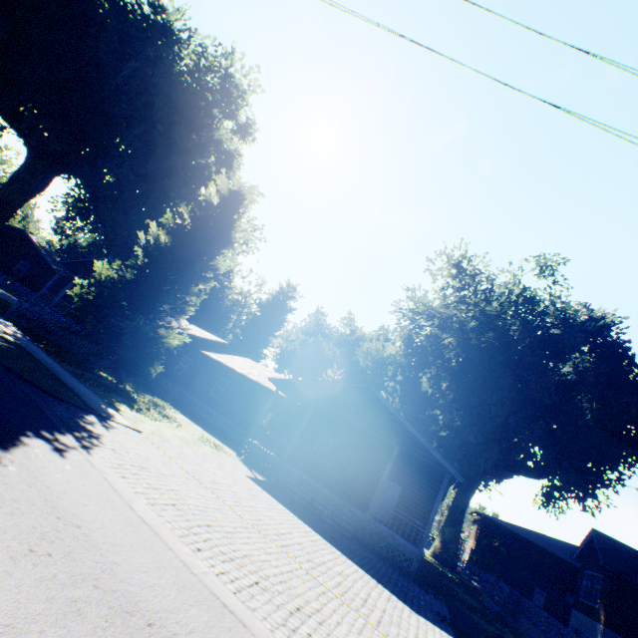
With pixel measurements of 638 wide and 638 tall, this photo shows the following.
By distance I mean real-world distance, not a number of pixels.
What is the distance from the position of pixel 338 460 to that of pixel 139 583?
18.8m

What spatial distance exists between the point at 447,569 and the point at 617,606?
34.5 ft

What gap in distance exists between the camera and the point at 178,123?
95.6ft

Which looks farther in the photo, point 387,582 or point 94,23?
point 94,23

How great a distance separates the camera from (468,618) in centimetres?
1245

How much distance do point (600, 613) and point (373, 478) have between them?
1794cm

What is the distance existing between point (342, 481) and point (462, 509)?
18.2 metres

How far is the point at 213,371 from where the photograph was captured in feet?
89.4

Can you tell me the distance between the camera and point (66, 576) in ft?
10.0

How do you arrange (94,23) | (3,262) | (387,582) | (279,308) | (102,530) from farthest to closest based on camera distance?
1. (279,308)
2. (3,262)
3. (94,23)
4. (387,582)
5. (102,530)

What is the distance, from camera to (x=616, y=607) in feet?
67.7

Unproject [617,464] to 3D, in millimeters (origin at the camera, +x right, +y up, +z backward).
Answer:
(29160, -14166, -31156)

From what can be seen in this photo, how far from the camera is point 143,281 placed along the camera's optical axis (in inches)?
619

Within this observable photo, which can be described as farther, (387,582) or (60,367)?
(60,367)

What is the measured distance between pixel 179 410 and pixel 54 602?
70.6 feet

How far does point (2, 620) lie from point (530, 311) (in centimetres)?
3642

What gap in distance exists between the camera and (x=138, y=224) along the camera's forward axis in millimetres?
37188

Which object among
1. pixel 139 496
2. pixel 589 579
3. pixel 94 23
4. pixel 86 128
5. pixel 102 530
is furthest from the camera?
pixel 86 128

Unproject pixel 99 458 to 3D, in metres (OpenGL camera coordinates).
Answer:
(-4.24, -2.68, -6.15)

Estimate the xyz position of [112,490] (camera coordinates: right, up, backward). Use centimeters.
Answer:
(-337, -280, -520)

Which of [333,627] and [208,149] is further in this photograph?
[208,149]

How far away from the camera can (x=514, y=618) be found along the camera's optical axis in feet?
88.4

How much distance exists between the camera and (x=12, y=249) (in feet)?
127
